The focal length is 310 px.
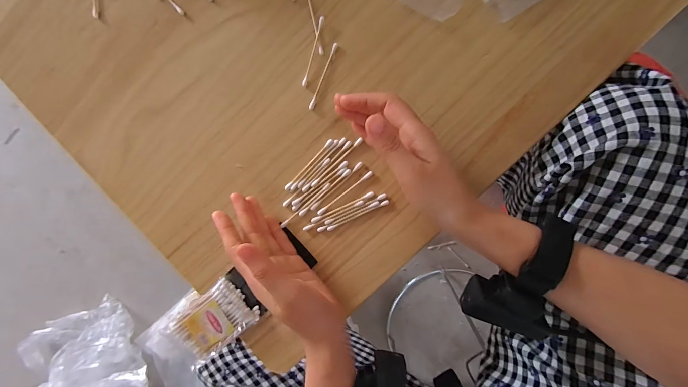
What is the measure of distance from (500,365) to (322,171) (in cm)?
30.6

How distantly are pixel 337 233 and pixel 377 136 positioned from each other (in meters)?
0.127

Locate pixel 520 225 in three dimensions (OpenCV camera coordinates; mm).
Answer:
(139, 26, 242)

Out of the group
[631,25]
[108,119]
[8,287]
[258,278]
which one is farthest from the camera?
[8,287]

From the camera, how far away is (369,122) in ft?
0.736

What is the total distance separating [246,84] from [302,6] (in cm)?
9.5

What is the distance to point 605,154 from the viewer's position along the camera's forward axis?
0.252 m

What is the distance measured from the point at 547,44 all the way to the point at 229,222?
1.107 ft

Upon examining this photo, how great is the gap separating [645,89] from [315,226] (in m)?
0.311

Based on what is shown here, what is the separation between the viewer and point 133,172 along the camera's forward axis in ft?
1.084

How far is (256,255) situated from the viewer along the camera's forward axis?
0.749 ft

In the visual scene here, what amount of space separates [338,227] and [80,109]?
30.6 cm

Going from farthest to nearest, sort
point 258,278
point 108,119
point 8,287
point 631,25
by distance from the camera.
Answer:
point 8,287 → point 108,119 → point 631,25 → point 258,278

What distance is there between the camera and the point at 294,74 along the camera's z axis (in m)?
0.307

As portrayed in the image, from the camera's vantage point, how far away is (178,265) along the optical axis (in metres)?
0.337

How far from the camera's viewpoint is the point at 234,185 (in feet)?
1.048

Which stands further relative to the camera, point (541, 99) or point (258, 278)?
point (541, 99)

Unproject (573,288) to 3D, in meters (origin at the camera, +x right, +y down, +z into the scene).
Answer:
(0.177, 0.073, 0.236)

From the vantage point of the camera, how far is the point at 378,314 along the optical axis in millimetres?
771

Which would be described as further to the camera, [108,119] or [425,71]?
[108,119]

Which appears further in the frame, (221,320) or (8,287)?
(8,287)

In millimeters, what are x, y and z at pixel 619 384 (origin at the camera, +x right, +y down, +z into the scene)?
(233, 162, 259)

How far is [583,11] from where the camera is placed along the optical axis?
280 millimetres
